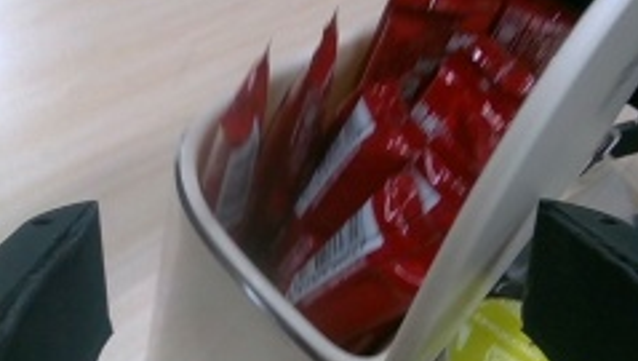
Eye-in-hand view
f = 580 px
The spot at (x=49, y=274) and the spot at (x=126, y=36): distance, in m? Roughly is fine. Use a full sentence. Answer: The distance separating the spot at (x=49, y=274) and the spot at (x=126, y=36) is roughly 0.33m.
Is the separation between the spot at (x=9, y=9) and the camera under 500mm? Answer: Yes
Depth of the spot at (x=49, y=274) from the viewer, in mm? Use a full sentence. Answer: Relative to the camera, the spot at (x=49, y=274) sits at a depth of 74mm.
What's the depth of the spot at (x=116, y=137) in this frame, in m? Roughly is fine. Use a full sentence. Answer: In this image, the depth of the spot at (x=116, y=137) is roughly 0.31m.
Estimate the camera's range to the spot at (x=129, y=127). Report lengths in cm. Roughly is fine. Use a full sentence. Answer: The distance between the lens and the spot at (x=129, y=127) is 32cm.
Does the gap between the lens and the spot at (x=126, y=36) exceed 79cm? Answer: No
